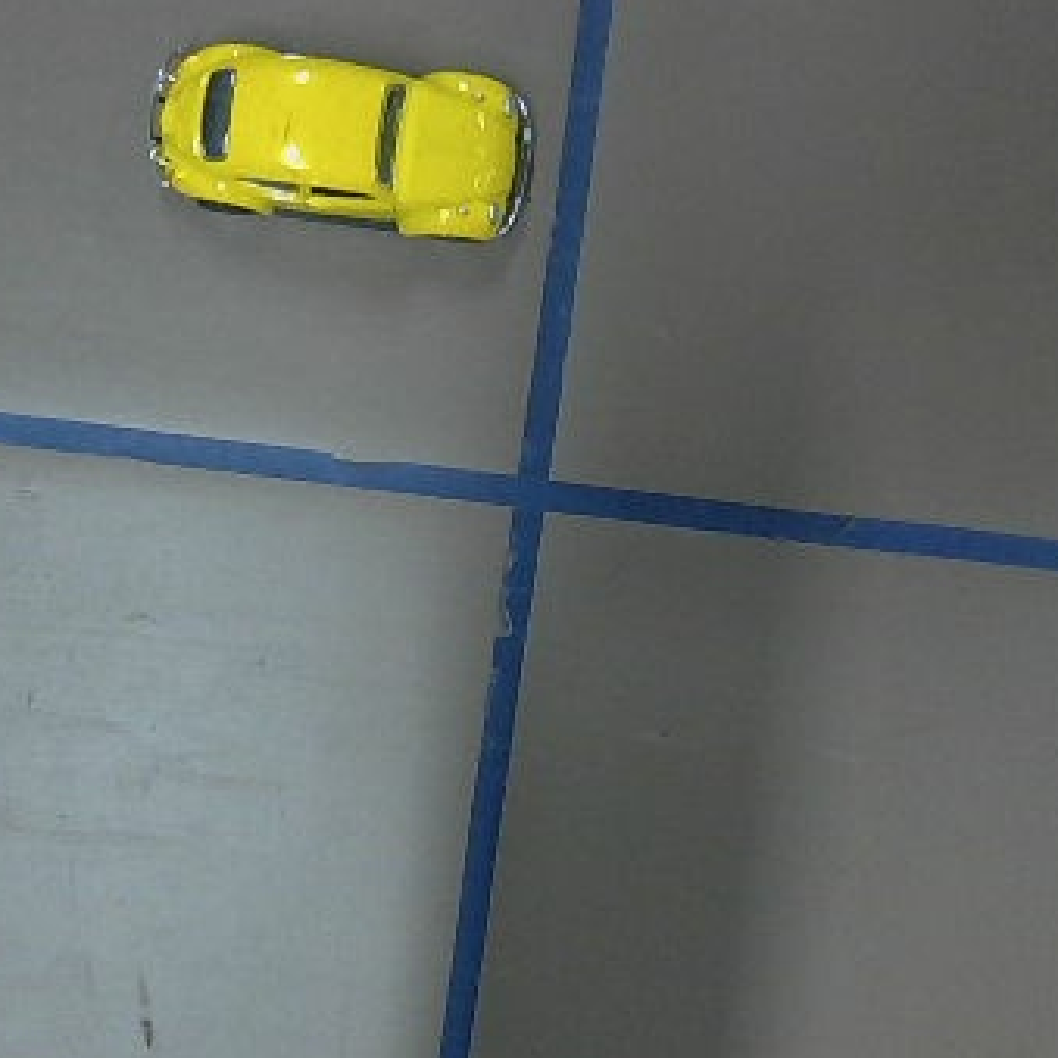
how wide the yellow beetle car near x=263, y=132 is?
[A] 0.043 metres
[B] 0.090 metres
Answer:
A
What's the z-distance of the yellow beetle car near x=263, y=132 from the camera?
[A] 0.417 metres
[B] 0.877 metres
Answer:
A
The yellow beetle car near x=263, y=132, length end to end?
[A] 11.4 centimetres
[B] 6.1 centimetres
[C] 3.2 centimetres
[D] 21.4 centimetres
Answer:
A
